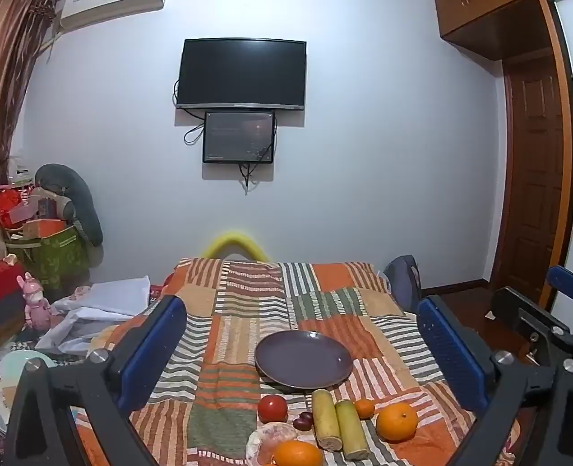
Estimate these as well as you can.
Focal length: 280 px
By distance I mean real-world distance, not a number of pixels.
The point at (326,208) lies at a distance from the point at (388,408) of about 138 cm.
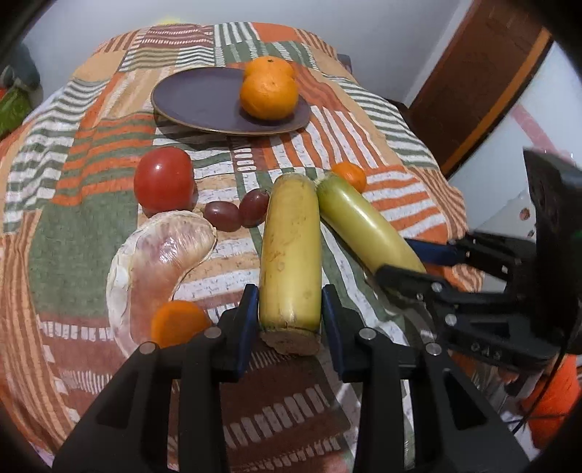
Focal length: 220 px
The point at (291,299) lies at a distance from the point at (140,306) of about 8 cm.
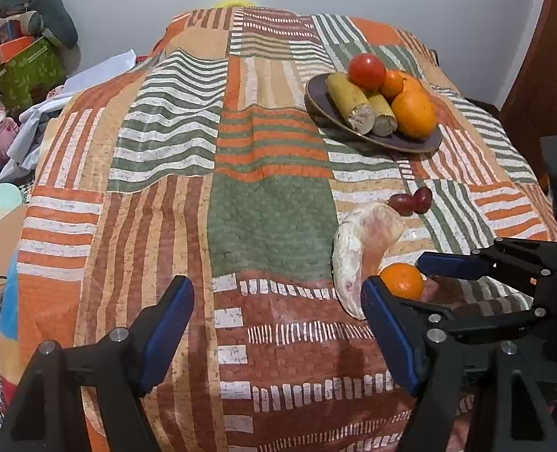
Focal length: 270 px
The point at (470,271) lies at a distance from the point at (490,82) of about 227 cm.
